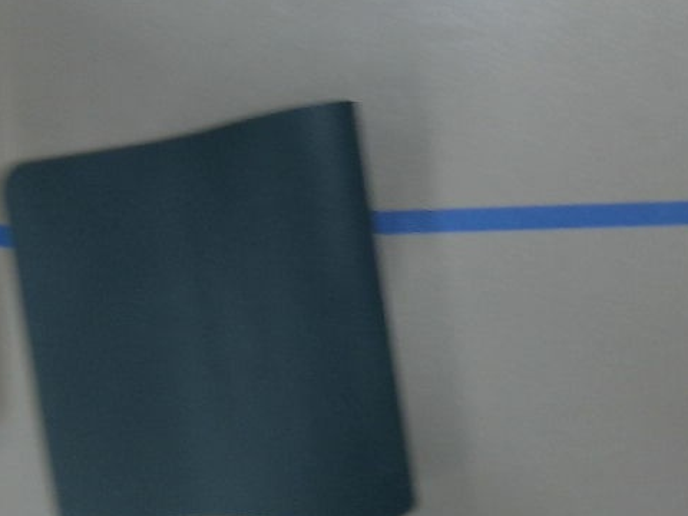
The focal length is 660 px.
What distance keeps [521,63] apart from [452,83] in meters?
0.03

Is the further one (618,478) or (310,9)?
(618,478)

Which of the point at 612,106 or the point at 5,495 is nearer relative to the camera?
the point at 612,106

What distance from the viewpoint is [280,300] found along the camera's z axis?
272 mm

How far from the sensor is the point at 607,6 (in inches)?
10.44

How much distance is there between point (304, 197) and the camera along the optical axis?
0.27 m

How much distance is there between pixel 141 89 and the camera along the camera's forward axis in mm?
271

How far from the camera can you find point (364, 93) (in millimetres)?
270

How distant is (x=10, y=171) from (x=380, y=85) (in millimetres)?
158

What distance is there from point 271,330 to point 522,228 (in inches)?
4.42

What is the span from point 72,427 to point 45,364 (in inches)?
1.17

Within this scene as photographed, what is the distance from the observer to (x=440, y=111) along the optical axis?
0.27 metres

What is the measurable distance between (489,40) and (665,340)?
145mm

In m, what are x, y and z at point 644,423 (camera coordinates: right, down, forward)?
(0.129, 0.071, 0.284)

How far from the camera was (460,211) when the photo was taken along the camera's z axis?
27.4 cm

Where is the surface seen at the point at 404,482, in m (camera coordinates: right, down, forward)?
(0.026, 0.095, 0.281)

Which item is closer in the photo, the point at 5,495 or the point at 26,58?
the point at 26,58

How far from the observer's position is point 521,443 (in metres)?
0.29

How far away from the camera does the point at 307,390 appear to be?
276mm

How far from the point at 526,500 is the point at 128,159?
22.4 centimetres

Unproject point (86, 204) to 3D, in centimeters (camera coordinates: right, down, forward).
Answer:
(-10.7, -2.2, 27.4)
